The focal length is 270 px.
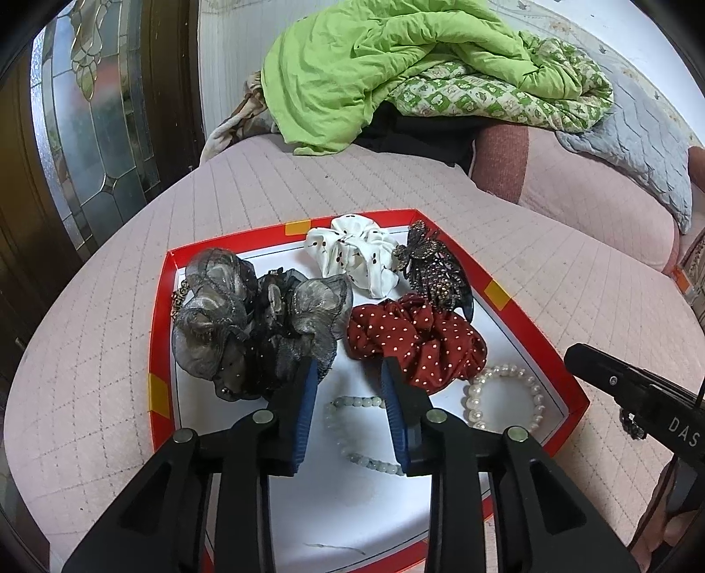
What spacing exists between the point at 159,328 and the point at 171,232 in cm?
17.9

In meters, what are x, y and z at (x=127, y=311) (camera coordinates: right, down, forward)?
(-0.209, 0.016, 0.188)

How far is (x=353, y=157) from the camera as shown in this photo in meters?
0.446

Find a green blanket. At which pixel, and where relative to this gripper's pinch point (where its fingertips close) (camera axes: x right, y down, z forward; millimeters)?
(388, 71), offset (73, -466, 256)

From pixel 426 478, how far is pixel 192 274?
180 mm

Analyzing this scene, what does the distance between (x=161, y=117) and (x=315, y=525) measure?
0.977 m

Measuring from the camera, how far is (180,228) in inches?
11.17

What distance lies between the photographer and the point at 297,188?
36.2cm

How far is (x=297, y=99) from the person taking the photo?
406 mm

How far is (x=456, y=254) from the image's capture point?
0.250 metres

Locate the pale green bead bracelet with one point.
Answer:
(348, 402)

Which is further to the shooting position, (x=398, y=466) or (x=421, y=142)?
(x=421, y=142)

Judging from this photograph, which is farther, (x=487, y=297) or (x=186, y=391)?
(x=487, y=297)

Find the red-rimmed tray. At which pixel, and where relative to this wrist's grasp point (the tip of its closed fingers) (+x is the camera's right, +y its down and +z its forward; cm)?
[504, 299], offset (13.2, -3.0, 7.5)

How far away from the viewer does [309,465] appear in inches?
4.95

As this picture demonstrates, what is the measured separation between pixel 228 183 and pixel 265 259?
8.97 inches

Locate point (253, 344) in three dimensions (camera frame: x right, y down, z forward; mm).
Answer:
(-49, 25, 129)

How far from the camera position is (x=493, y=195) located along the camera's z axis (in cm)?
47.0

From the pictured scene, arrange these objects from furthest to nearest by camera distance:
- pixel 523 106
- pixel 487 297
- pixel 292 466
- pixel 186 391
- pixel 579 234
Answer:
pixel 579 234 > pixel 523 106 > pixel 487 297 > pixel 186 391 > pixel 292 466

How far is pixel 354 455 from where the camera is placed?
132mm
